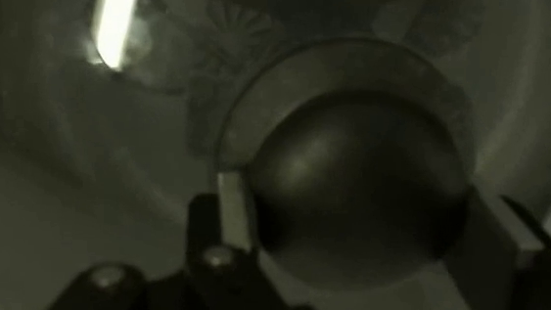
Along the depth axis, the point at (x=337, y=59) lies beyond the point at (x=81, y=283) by two inches.
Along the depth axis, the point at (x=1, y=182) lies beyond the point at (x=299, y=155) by three inches.
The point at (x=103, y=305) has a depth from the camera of four inches.
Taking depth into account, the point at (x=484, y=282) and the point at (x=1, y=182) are six inches apart.
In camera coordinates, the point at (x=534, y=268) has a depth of five inches.
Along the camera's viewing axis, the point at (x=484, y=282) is six inches out.
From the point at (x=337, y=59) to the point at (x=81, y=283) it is three inches.
